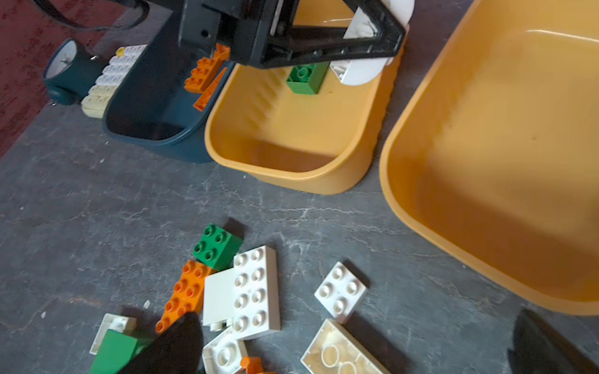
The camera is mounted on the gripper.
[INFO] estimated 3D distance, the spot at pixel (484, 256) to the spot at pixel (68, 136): 61.0cm
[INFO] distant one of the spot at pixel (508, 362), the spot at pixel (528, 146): The spot at pixel (528, 146)
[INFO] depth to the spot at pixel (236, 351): 28.2cm
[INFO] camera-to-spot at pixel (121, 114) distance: 42.2cm
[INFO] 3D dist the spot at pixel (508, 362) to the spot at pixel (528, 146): 15.1cm
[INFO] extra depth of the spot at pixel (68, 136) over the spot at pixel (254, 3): 42.5cm
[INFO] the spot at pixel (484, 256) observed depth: 22.2cm
